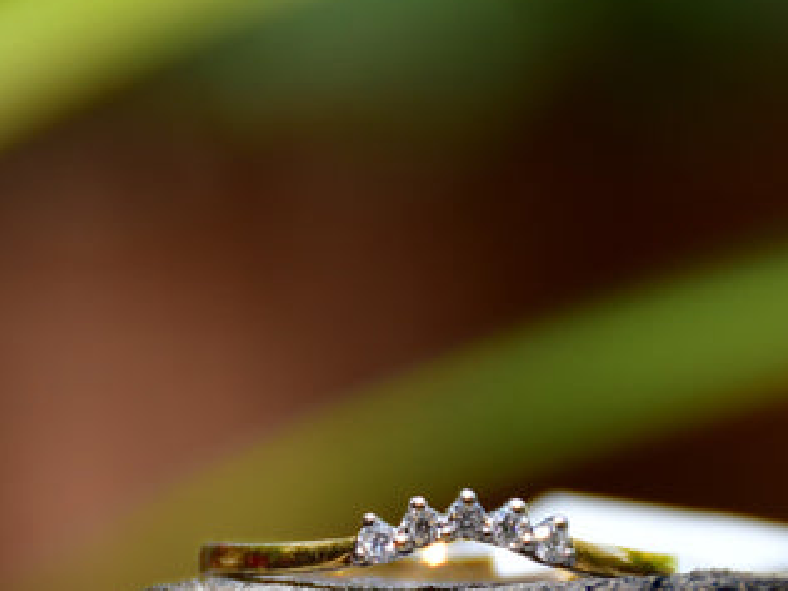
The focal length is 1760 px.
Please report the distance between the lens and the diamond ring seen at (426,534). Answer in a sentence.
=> The distance between the lens and the diamond ring seen at (426,534) is 7.2 cm.
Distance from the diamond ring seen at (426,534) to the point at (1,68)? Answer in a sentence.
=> The diamond ring seen at (426,534) lies at a distance from the point at (1,68) of about 3.1 cm.
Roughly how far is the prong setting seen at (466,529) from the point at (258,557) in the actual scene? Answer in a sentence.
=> The distance separating the prong setting seen at (466,529) and the point at (258,557) is roughly 0.9 cm.
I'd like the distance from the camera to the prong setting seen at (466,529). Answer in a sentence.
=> The z-distance from the camera to the prong setting seen at (466,529) is 7.2 cm.
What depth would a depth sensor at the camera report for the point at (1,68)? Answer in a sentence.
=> The point at (1,68) lies at roughly 8.3 cm from the camera.
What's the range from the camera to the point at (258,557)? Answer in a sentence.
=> In this image, the depth of the point at (258,557) is roughly 7.0 cm.
